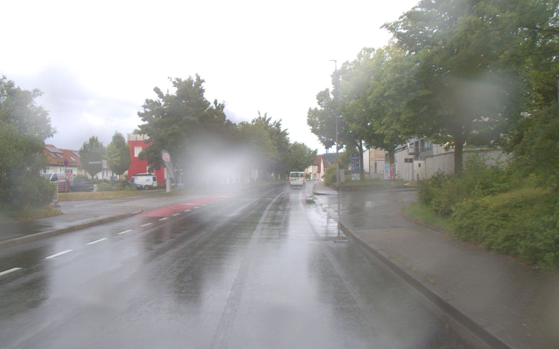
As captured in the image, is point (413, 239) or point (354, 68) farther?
point (354, 68)

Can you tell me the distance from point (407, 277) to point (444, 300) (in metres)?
1.85

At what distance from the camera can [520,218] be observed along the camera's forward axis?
8515mm

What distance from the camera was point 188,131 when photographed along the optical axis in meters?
42.2

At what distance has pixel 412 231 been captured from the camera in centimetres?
1268

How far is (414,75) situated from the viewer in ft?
52.1

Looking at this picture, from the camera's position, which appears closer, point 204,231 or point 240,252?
point 240,252

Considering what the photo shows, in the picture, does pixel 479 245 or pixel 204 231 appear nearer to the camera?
pixel 479 245

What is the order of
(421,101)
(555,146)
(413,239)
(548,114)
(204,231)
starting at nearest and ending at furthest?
(548,114) < (555,146) < (413,239) < (421,101) < (204,231)

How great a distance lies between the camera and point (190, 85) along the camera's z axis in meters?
42.1

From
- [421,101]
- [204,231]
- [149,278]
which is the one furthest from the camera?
[204,231]

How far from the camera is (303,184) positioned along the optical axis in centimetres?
5732

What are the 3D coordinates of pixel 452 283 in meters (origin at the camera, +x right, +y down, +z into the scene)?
(2.29, 1.37, 6.74)

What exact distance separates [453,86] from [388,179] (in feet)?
90.0

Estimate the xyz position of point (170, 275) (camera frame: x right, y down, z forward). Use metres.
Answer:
(-1.70, 1.50, 7.96)

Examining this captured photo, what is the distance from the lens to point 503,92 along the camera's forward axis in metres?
17.5

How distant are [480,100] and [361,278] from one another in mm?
10234

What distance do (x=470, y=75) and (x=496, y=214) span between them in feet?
21.5

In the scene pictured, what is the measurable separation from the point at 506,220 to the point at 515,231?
792mm

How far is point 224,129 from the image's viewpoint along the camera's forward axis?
4317 cm

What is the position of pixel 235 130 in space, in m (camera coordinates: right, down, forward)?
(-4.14, -3.92, 47.31)

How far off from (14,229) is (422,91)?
1286 cm

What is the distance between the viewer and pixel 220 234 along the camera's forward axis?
1640 inches
